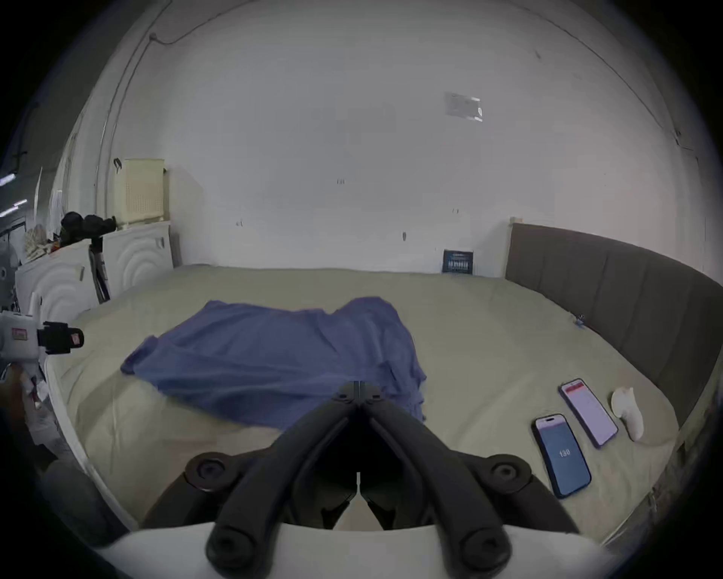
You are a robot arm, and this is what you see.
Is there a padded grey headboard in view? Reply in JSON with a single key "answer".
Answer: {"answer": "yes"}
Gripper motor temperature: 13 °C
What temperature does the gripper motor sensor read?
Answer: 13 °C
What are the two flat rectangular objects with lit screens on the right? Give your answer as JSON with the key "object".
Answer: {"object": "smartphones"}
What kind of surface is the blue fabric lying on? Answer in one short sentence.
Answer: It is lying on a bed with a beige cover.
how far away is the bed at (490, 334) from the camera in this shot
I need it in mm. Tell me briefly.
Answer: 466 mm.
